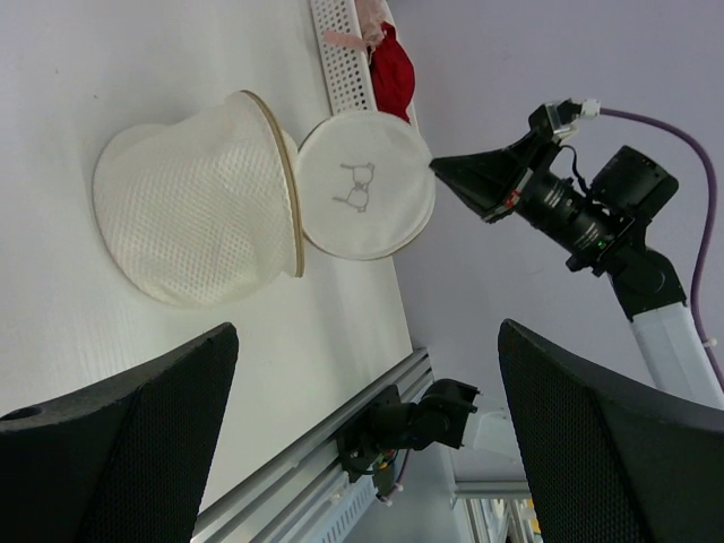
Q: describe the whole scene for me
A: A white tabletop holds a white mesh bag-like item with a tan rim, next to a round white piece with a small grey drawing on it. A white perforated basket with something red in it sits at the far edge. Black robotic hardware with white sections and a purple cable is on the right, and two dark gripper fingers come in from the bottom.
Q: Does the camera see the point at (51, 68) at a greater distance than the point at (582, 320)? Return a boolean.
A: false
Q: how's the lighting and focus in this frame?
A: Lighting is even but a bit dim, and the image looks slightly soft.
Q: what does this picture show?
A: A wrist-camera view of a white table with an open white mesh container, a perforated basket and black robot arm parts nearby.
